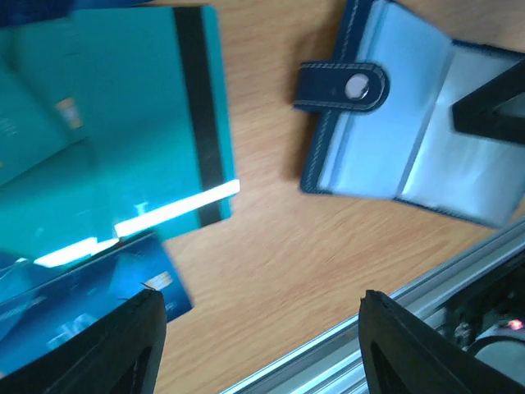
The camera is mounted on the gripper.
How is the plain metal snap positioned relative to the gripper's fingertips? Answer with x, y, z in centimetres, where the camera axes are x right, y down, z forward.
(4.3, -8.2, 4.5)

